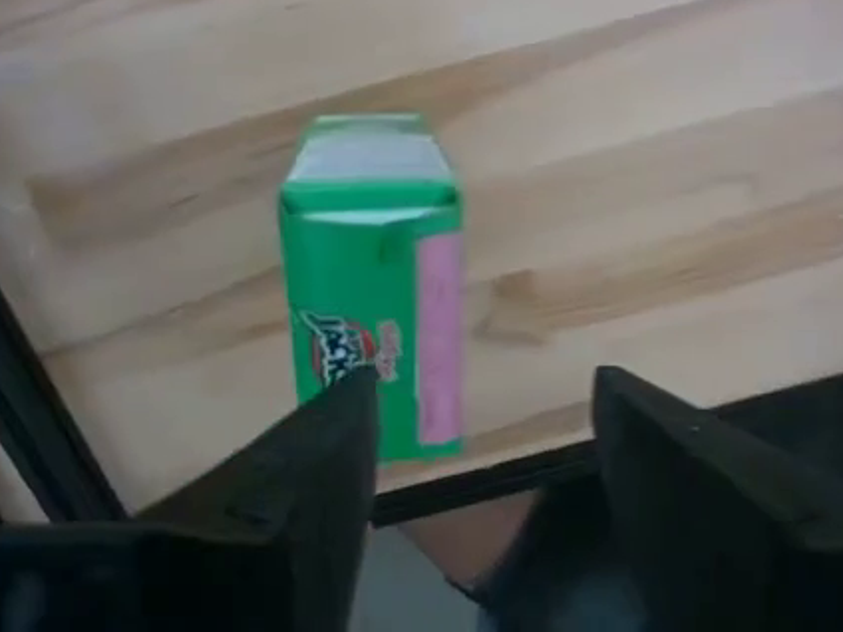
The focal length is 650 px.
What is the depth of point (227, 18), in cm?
22.9
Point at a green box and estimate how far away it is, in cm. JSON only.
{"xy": [368, 203], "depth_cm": 13.5}
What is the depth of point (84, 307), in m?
0.267
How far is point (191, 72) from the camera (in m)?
0.235
